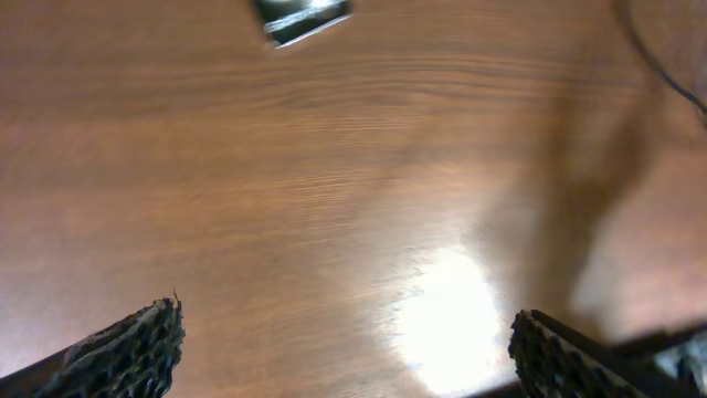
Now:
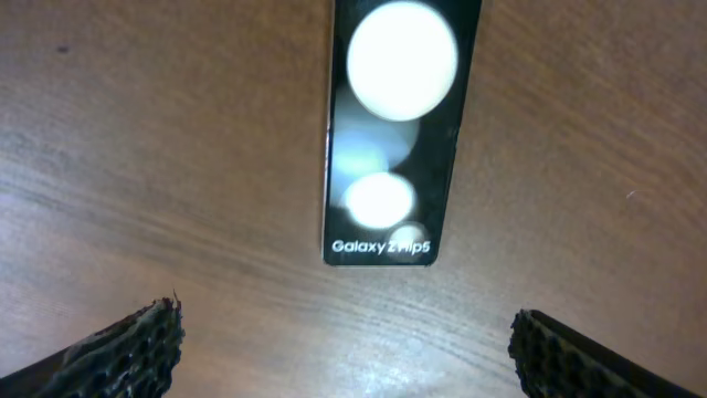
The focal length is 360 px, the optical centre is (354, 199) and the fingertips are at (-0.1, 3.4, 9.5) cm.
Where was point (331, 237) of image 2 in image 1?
[269, 19]
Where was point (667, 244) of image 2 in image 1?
out of view
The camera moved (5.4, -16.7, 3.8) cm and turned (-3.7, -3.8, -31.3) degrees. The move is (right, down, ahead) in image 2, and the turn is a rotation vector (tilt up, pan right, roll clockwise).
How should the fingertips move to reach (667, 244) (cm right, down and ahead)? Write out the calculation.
Match in image 1: out of view, so can't triangulate
Depth ≈ 24.7 cm
Right of the camera ≈ 21.8 cm
Down from the camera ≈ 3.1 cm
Offset = (right, down, depth) − fingertips = (21.8, 3.1, 24.7) − (-0.1, 3.4, 9.5) = (21.9, -0.3, 15.2) cm
Between the fingers? no
